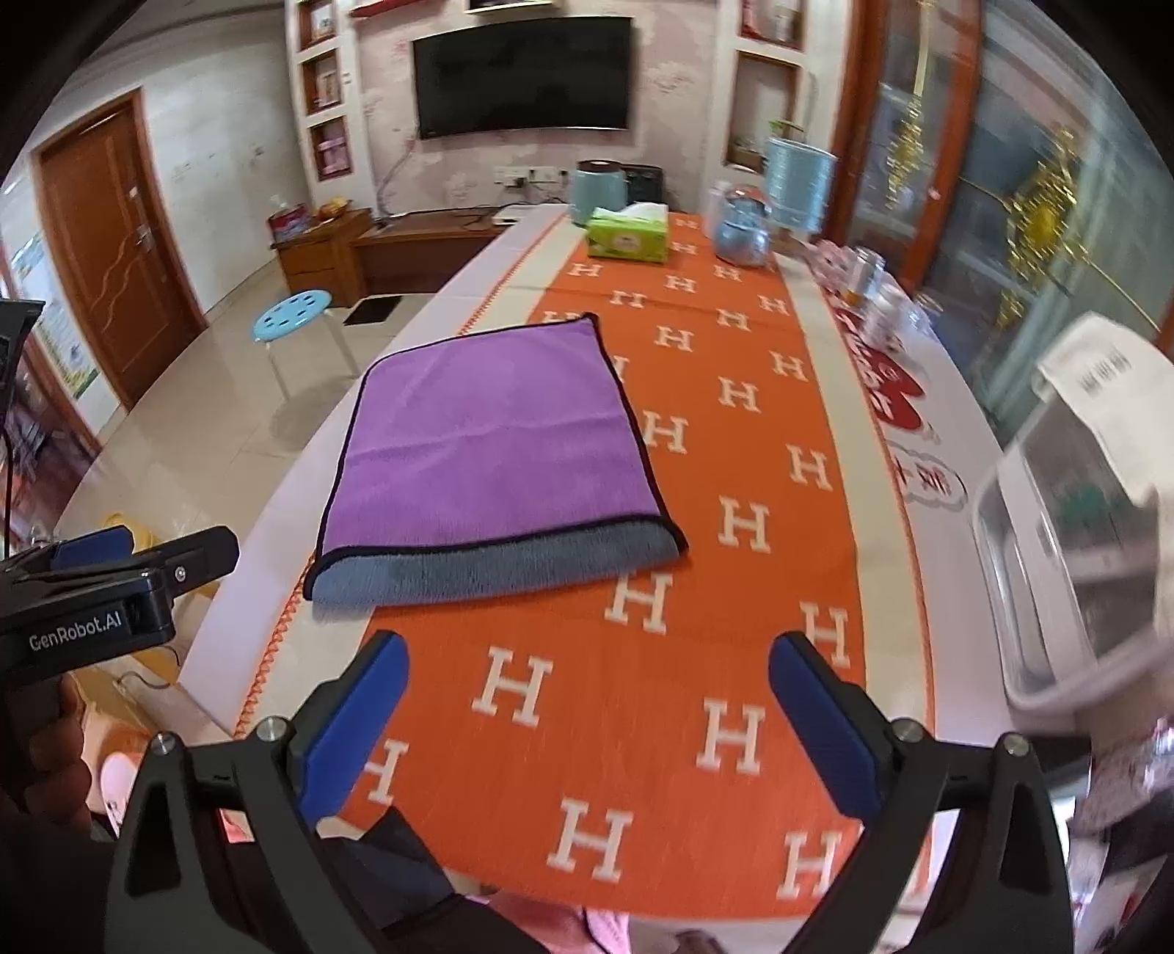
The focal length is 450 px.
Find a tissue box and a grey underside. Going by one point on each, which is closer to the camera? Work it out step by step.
Tissue box: at (629, 236), depth ≈ 64.3 cm
Grey underside: at (609, 551), depth ≈ 32.8 cm
Compare the depths: 32.8 < 64.3
Closer to the camera: grey underside
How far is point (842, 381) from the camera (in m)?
0.498
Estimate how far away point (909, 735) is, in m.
0.063
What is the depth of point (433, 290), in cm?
210.9
